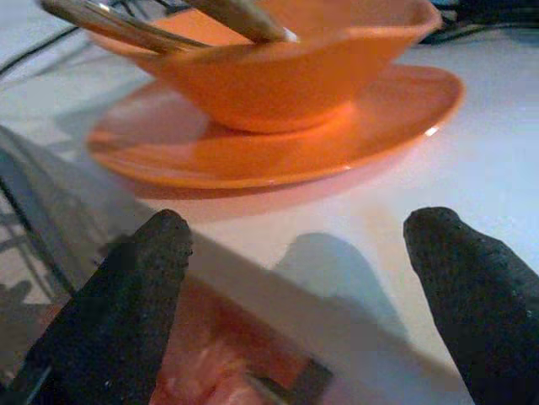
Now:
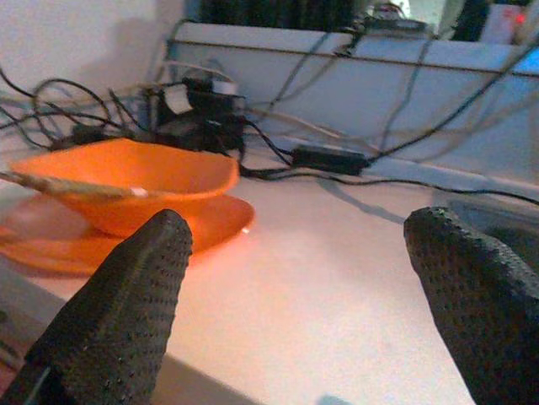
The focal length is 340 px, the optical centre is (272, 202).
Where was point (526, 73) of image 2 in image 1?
out of view
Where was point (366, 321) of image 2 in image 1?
out of view
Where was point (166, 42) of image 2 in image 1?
out of view
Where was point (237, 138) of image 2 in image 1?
out of view
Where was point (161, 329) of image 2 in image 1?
on the gripper
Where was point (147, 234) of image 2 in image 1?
on the gripper
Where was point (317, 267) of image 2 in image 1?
out of view
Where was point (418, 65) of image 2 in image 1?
out of view
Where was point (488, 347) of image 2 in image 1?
on the gripper
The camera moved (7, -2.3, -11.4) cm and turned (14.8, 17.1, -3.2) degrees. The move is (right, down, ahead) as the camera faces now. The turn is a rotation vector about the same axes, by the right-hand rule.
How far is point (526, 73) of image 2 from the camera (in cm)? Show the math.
Same point in image 1: out of view, so can't triangulate
Depth by eye ≈ 47.8 cm
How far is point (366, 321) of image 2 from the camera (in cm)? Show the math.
Same point in image 1: out of view, so can't triangulate
Depth by eye ≈ 25.1 cm
